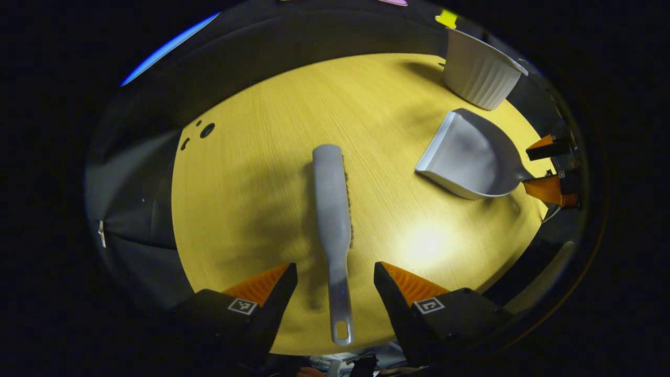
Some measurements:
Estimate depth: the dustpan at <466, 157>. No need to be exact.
about 21 cm

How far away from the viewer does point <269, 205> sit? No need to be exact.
about 21 cm

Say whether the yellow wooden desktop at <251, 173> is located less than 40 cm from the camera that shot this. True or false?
true

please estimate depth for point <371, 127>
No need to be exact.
about 24 cm

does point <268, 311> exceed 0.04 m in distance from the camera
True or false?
true

